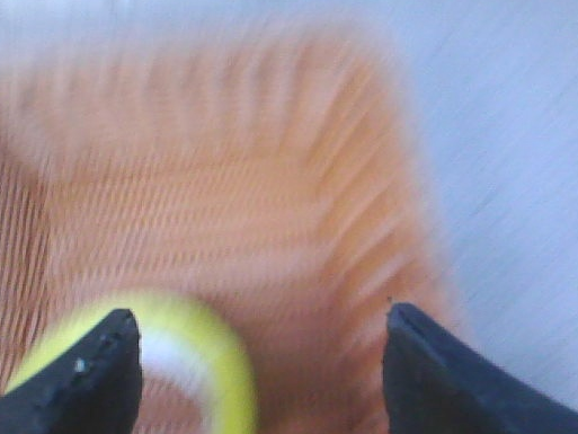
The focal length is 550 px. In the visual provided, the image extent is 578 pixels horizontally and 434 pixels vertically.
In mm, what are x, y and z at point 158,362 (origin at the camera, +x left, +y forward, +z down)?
(70, 297, 78)

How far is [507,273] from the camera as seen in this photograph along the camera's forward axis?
356mm

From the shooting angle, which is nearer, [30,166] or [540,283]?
[30,166]

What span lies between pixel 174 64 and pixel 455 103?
21.3 centimetres

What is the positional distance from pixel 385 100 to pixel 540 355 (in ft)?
0.566

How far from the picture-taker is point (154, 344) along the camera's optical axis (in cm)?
28.4

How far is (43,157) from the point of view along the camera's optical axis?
31.4 centimetres

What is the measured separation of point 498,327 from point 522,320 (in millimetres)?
16

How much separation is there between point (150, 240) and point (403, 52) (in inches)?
9.57

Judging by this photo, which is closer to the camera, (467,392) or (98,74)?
(467,392)

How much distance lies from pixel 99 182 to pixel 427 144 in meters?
0.224

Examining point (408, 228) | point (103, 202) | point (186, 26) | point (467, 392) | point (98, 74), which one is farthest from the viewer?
point (186, 26)

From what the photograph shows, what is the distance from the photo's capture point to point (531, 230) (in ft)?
1.220

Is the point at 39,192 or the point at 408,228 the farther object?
the point at 39,192

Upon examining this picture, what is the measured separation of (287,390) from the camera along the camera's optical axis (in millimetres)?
300

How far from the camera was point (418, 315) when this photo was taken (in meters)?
0.113

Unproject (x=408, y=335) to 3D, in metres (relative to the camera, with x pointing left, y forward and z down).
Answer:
(-0.021, 0.099, 0.021)

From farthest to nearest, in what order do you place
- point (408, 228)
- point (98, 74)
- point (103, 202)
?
point (103, 202) → point (98, 74) → point (408, 228)

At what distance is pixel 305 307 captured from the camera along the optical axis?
323mm

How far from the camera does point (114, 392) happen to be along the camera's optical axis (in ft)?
0.279

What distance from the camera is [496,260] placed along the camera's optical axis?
0.360 m

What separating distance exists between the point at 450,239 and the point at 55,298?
0.804ft

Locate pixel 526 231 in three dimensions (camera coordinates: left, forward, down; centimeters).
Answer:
(-15.4, 37.1, 0.9)
